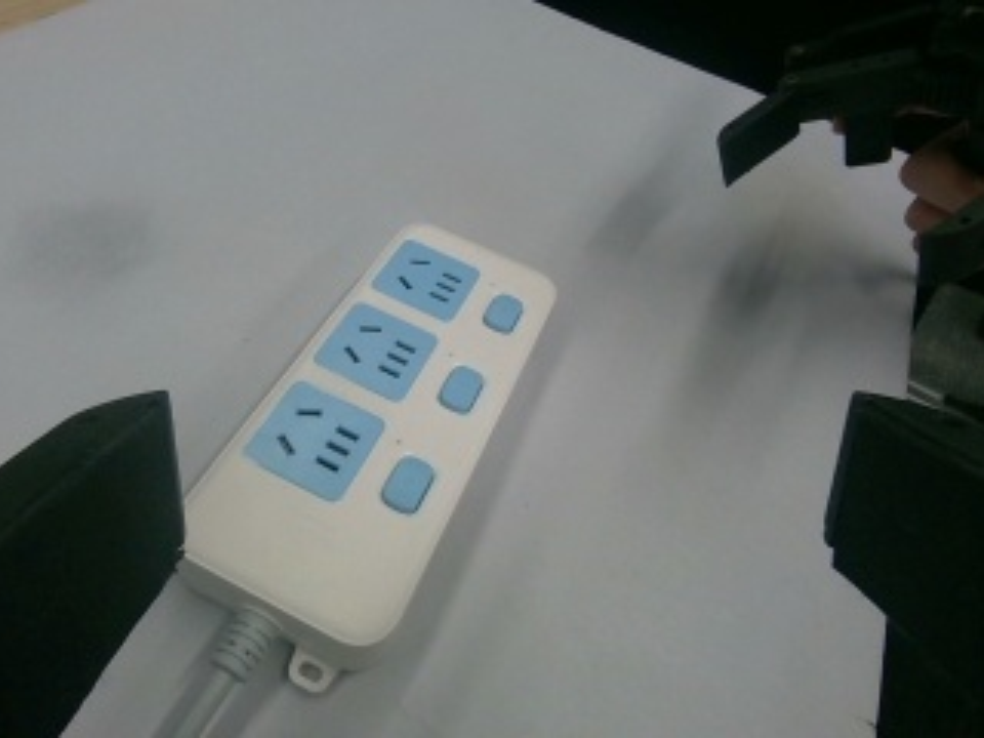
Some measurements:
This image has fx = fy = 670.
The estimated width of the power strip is 6.9 cm.
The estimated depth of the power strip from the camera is 19.9 cm.
